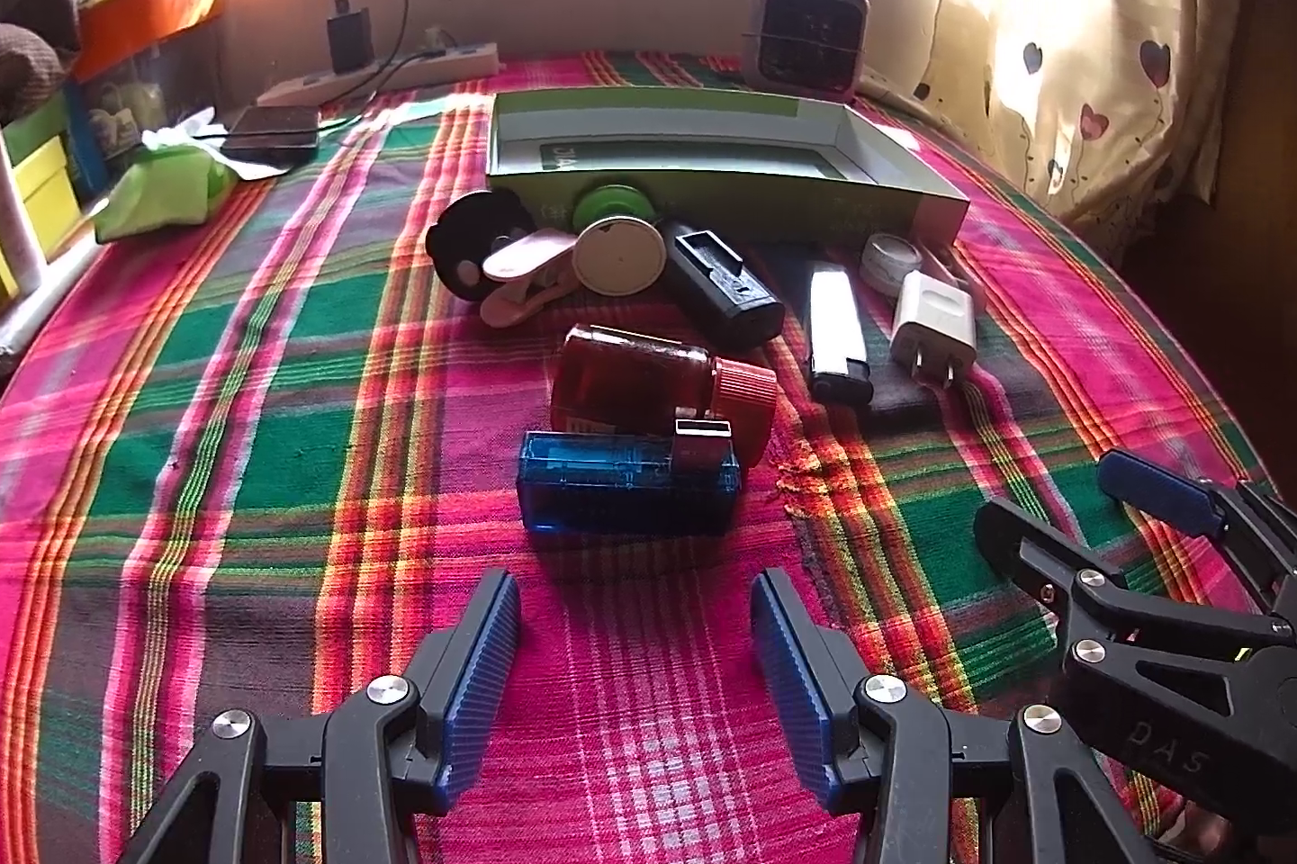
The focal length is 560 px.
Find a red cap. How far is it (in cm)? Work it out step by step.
Pixel: (747, 390)
Edge pixels: (710, 409), (773, 421)
Span in the image = √((773 - 710)² + (421 - 409)²) = 64 px
Real span ≈ 1.7 cm
Depth = focal length × real span / span in the image = 560 × 1.7 / 64 = 14.9 cm
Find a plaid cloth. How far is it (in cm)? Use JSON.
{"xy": [241, 471], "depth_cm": 14.4}
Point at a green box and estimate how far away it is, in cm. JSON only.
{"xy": [707, 141], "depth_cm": 32.3}
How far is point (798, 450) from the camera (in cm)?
16.3
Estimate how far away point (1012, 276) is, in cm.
25.6
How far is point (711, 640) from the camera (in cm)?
12.3
